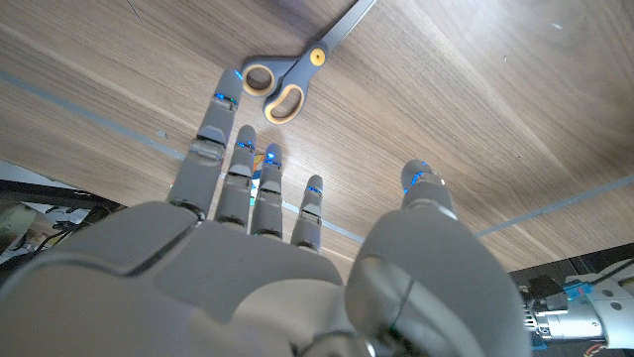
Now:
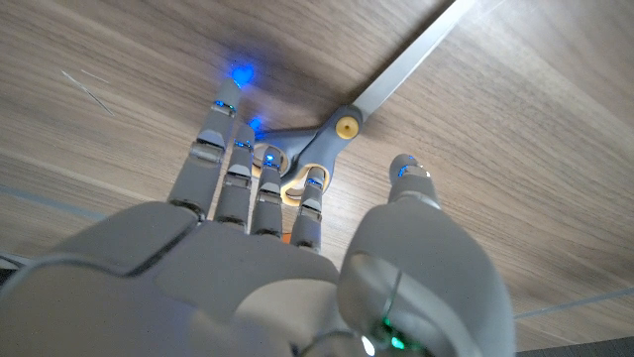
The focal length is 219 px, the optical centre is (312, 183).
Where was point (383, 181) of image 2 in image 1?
[342, 110]
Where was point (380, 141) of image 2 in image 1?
[341, 74]
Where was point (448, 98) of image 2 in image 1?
[384, 46]
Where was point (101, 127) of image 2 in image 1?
[130, 32]
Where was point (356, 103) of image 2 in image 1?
[324, 39]
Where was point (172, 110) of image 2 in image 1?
[192, 26]
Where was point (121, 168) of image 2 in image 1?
[138, 73]
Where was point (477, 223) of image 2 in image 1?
[406, 155]
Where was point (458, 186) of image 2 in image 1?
[392, 120]
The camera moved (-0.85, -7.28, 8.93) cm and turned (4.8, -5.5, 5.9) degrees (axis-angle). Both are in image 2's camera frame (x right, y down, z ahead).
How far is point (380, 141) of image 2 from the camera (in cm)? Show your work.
Same point in image 1: (341, 74)
Lens distortion: small, but non-square pixels can throw off triangulation
Estimated depth ≈ 18.7 cm
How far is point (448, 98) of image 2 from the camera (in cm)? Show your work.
Same point in image 1: (384, 46)
Lens distortion: small, but non-square pixels can throw off triangulation
Estimated depth ≈ 15.7 cm
